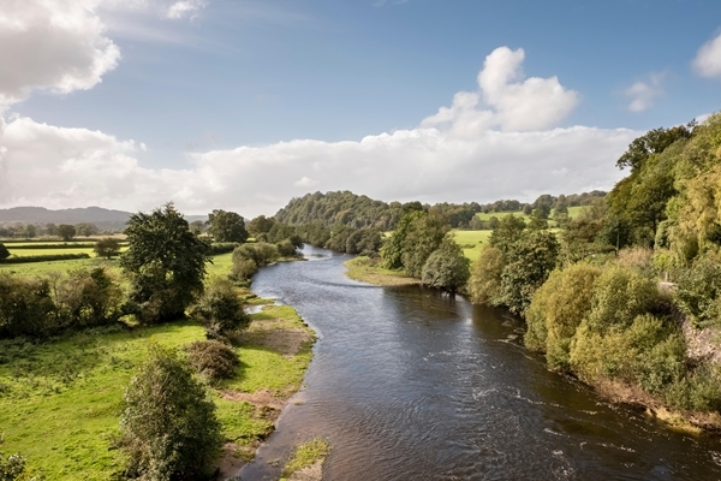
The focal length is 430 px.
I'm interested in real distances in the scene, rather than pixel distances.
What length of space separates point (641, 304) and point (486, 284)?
30.7 meters

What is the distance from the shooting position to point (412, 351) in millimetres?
40812

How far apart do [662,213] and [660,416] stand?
37574mm

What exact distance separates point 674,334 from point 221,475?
28255 mm

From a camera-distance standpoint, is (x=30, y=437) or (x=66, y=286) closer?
(x=30, y=437)

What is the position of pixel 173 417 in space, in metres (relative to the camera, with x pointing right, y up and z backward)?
(-8.44, -8.01, -19.31)

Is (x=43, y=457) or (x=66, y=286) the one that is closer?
(x=43, y=457)

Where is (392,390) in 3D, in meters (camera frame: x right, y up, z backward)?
(2.38, -11.20, -32.00)

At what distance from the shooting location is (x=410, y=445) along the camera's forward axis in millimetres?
24250

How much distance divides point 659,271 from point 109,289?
173 feet

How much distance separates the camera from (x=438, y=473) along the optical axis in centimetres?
2152

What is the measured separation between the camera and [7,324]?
123 feet

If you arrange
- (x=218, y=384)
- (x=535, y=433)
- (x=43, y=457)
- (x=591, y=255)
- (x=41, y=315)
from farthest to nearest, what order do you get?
(x=591, y=255), (x=41, y=315), (x=218, y=384), (x=535, y=433), (x=43, y=457)

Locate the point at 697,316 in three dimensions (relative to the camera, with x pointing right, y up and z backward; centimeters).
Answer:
(2137, -484, -2709)

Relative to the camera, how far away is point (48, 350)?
3541 centimetres

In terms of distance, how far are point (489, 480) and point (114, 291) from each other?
133ft

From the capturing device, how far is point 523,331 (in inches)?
1863

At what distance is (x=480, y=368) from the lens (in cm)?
3584

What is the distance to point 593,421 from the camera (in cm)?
2636

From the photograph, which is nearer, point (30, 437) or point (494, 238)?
point (30, 437)

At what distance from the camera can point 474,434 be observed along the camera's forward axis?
25188mm

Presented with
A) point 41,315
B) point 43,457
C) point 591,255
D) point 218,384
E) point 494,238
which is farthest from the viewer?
point 494,238

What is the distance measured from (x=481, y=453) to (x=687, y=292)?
17.4 meters
